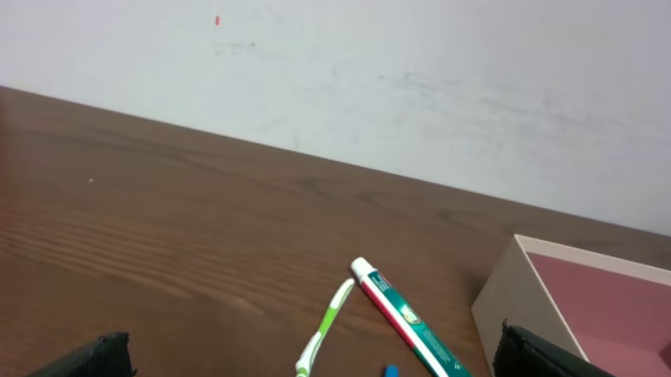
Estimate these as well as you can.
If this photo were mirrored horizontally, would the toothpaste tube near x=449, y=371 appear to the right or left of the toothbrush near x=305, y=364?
left

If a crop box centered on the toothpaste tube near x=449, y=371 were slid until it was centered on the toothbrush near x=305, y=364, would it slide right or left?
left

